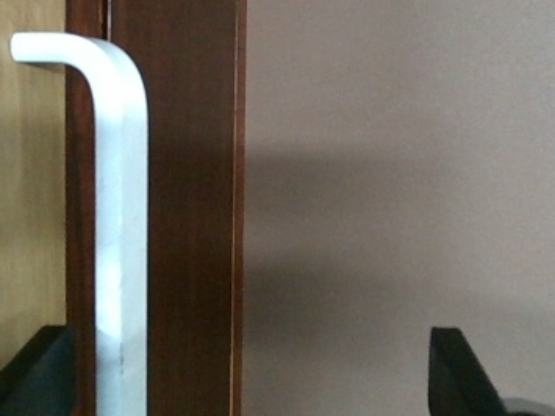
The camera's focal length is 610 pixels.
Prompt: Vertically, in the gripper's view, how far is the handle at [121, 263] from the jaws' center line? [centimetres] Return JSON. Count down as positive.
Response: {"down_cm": -3.2}

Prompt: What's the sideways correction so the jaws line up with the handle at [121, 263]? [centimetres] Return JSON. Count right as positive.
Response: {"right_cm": -3.0}

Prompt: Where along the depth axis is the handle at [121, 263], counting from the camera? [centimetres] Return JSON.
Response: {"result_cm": 14.5}

